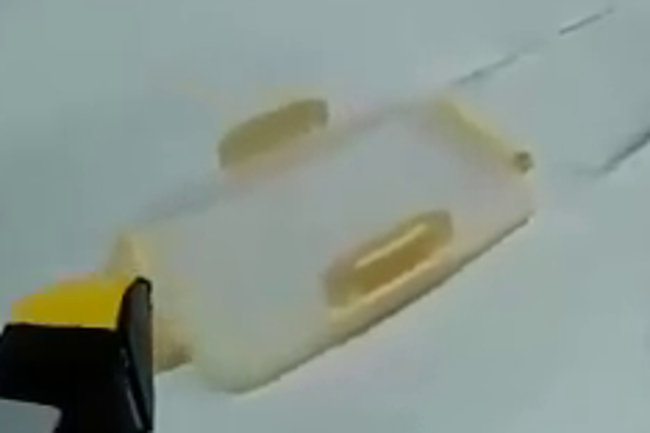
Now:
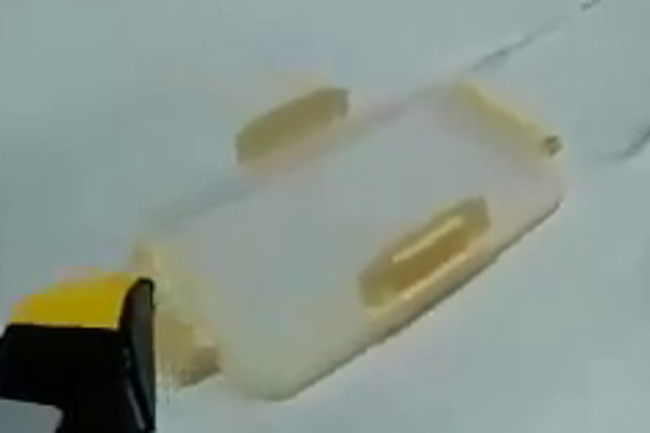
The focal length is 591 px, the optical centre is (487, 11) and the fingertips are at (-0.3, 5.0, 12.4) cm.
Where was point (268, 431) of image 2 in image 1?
[240, 424]
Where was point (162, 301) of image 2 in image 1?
[156, 301]
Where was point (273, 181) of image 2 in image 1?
[254, 187]
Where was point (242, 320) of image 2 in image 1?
[214, 318]
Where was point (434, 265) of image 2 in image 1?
[399, 271]
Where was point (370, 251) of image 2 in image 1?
[335, 255]
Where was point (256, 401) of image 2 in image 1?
[221, 392]
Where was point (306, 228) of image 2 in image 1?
[281, 233]
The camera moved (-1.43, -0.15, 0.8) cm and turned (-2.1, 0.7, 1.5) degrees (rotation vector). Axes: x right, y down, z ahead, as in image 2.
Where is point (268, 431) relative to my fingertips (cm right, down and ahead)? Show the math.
Match in image 1: (240, 424)
Lens distortion: too large to triangulate
Depth by eye ≈ 15.1 cm
Right of the camera ≈ -7.4 cm
Down from the camera ≈ 14.2 cm
Offset = (right, down, depth) - fingertips = (-7.4, 14.2, 15.1) - (-0.3, 5.0, 12.4) = (-7.1, 9.2, 2.7) cm
If I closed now, would that point be between the fingertips? no
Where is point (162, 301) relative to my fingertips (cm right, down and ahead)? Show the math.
Match in image 1: (156, 301)
Lens distortion: too large to triangulate
Depth by eye ≈ 18.2 cm
Right of the camera ≈ -12.5 cm
Down from the camera ≈ 11.2 cm
Offset = (right, down, depth) - fingertips = (-12.5, 11.2, 18.2) - (-0.3, 5.0, 12.4) = (-12.2, 6.2, 5.8) cm
If I closed now, would that point be between the fingertips? no
